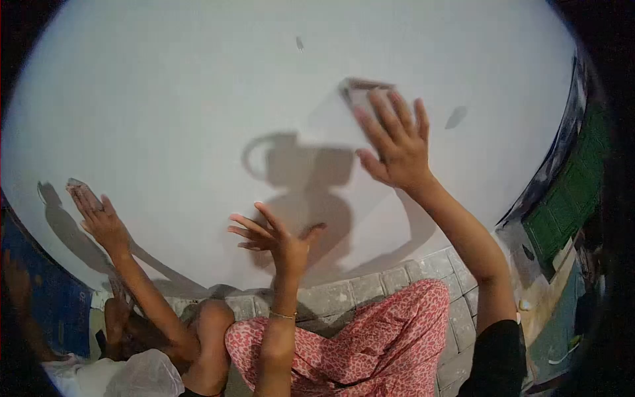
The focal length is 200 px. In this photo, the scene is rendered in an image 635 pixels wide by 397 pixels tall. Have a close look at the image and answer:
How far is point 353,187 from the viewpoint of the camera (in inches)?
12.47

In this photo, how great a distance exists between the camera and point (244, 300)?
1.986ft

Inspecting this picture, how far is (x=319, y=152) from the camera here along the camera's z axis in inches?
10.07

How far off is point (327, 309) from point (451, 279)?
1.651 feet

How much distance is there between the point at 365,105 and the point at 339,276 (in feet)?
1.765

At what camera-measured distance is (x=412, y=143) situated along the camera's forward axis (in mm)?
234

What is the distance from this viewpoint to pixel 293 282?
13.24 inches

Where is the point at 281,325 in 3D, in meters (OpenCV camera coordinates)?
(-0.045, 0.227, 0.317)

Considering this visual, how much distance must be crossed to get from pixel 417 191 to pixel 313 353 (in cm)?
39.9

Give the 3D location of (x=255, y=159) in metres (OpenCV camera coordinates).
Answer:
(-0.063, -0.052, 0.247)

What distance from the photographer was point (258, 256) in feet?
1.447

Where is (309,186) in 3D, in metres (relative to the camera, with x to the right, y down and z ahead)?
(0.005, -0.021, 0.299)

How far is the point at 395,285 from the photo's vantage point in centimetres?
62.1

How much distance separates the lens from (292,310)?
1.080 ft

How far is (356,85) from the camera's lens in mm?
191
